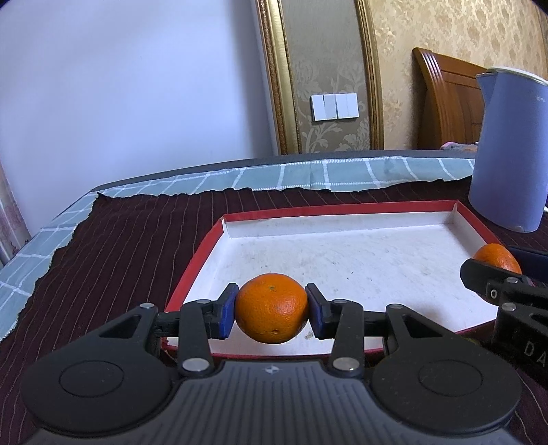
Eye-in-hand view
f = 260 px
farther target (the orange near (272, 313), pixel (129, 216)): pixel (129, 216)
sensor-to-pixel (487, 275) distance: 10.6 cm
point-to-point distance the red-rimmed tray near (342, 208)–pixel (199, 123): 72.7 cm
